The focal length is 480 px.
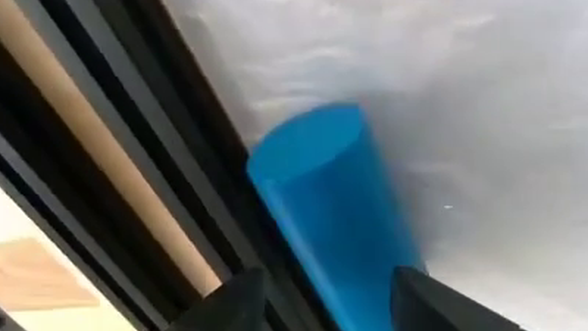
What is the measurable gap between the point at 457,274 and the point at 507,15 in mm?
77

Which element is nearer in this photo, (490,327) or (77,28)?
(490,327)

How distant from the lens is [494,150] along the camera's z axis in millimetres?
115

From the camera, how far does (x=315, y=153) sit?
0.099m

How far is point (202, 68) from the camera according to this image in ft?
0.392

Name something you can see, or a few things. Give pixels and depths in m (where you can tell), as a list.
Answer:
- black frame rail (102, 187)
- blue cylinder (331, 215): 0.101 m

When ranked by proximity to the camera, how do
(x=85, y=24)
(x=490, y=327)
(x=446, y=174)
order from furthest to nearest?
(x=446, y=174)
(x=85, y=24)
(x=490, y=327)

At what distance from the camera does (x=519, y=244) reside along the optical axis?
130 millimetres

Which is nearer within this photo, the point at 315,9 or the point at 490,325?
the point at 490,325

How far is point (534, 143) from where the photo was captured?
4.37 inches

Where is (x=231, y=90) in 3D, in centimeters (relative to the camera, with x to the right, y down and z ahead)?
(-1.6, -1.9, 12.2)

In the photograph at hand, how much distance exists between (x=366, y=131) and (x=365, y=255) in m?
0.028

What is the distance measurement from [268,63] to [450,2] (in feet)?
0.136

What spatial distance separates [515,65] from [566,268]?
0.208 feet

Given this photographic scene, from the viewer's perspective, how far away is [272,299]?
14.5 centimetres

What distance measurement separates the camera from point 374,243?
107mm

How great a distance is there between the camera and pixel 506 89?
0.345ft

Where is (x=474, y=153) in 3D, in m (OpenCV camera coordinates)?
(0.043, -0.003, 0.116)
